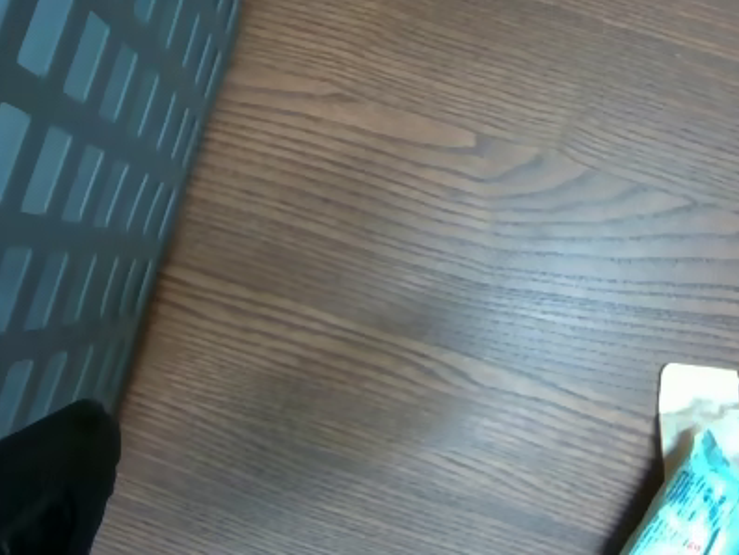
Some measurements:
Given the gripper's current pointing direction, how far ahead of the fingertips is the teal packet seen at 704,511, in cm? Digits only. 13.3
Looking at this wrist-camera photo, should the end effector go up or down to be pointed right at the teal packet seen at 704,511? down
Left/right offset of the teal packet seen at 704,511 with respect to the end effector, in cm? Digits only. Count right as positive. +13.9
